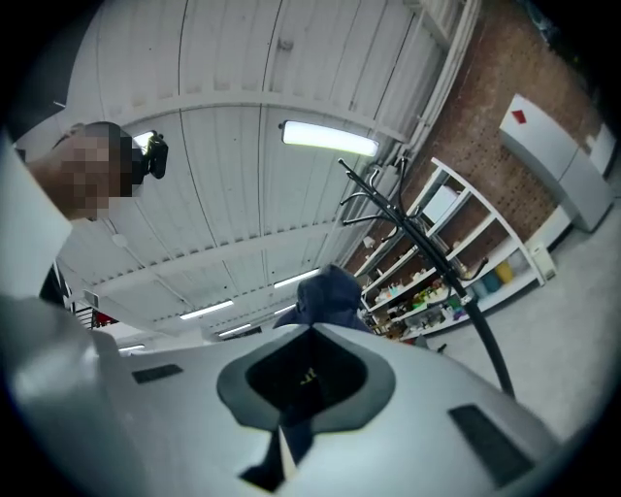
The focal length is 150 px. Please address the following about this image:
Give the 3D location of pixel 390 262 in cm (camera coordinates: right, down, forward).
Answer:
(176.0, 25.2, 304.9)

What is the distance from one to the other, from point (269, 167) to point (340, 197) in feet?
4.747

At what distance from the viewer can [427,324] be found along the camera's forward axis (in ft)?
6.577

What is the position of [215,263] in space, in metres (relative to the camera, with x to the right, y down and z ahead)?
(-1.695, 0.216, 2.326)

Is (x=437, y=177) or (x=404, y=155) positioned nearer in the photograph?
(x=437, y=177)

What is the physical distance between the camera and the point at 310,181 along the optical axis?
6.584 feet

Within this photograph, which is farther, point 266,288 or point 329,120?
point 266,288

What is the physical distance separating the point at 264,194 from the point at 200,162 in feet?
2.837

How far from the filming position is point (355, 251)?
4.063 metres

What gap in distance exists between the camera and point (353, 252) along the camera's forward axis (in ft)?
13.519

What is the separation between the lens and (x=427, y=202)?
1887 mm

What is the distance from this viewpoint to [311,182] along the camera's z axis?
2036mm

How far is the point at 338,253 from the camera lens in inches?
181.54

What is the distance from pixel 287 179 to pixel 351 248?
9.150 feet

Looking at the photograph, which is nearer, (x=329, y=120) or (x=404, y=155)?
(x=329, y=120)

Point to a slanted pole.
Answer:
(456, 282)

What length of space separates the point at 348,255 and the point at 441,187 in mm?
3041

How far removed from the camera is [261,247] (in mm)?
2346
